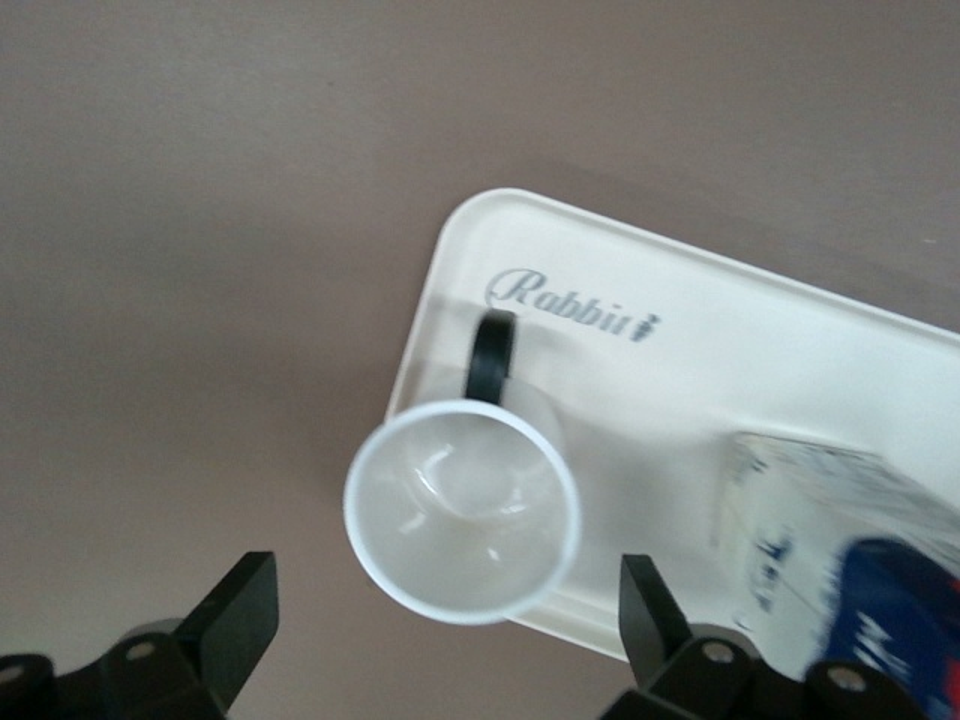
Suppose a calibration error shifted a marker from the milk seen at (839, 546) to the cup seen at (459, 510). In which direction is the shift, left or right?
Left.
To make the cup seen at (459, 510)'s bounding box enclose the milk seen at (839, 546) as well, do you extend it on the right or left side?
Right.
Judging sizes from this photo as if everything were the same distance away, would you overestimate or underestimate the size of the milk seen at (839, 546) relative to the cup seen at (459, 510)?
Overestimate.
